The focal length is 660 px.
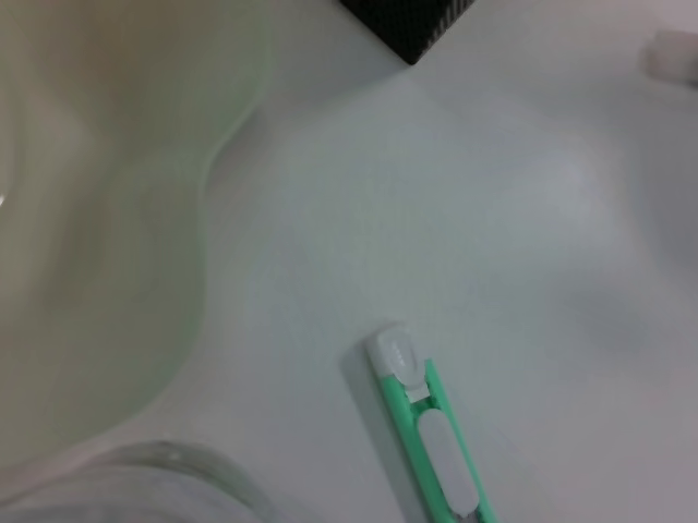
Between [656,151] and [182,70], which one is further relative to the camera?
[656,151]

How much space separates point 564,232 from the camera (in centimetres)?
21.3

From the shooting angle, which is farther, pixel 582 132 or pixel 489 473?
pixel 582 132

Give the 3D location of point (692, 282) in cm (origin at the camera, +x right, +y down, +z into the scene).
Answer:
(11.3, 0.6, 21.7)

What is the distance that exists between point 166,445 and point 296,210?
0.248 feet

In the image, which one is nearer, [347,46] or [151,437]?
[151,437]

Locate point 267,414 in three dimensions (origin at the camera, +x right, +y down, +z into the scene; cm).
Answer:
(-2.1, 4.2, 18.7)

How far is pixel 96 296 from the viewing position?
173 mm

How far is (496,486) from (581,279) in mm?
69

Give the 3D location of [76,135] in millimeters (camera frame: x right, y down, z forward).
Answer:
(-75, -37, 191)

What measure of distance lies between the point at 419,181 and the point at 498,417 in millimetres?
76

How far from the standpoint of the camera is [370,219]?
0.20m

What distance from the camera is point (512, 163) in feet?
0.70

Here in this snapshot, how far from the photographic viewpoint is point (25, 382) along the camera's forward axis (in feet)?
0.55

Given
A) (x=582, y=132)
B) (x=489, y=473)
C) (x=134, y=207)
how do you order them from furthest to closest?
1. (x=582, y=132)
2. (x=489, y=473)
3. (x=134, y=207)

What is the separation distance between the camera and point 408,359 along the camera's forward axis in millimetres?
196

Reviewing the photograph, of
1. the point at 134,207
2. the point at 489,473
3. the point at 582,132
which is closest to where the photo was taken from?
the point at 134,207

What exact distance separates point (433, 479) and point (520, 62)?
0.449ft

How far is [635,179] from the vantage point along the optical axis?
22.1cm

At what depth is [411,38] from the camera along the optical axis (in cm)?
20.4

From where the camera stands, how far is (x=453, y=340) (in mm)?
200

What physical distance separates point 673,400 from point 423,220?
96 millimetres
